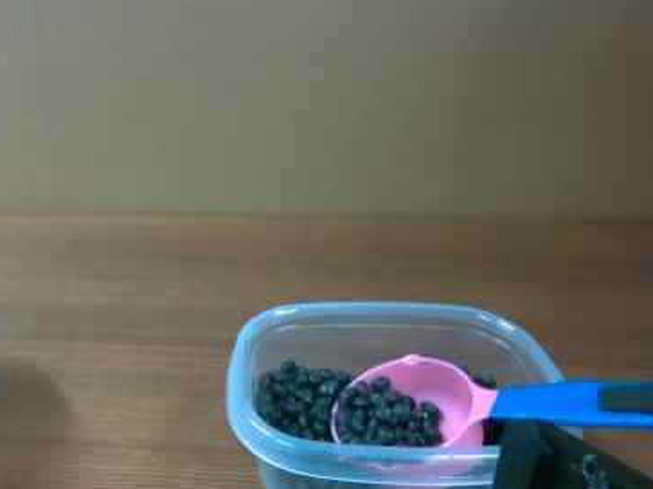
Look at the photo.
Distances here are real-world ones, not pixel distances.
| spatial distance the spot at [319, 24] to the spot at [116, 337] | 34.3cm |
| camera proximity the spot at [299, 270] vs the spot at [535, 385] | The spot at [535, 385] |
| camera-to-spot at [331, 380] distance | 33.8cm |
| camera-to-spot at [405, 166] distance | 63.0cm |
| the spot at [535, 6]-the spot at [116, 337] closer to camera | The spot at [116, 337] |
